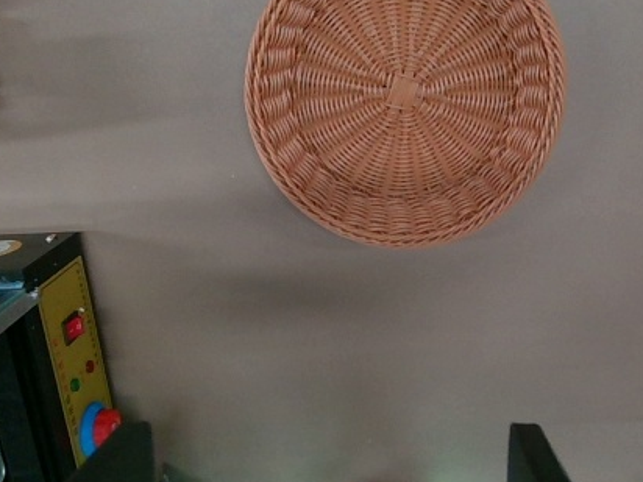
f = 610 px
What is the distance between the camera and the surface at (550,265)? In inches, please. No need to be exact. I'd say 26 inches.
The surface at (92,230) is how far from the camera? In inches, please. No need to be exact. 27 inches, roughly.
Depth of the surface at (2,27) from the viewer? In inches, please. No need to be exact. The surface at (2,27) sits about 24 inches away.
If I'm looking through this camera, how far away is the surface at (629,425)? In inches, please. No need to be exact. About 28 inches.
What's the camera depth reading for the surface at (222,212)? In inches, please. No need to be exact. About 26 inches.
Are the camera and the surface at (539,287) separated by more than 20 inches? Yes
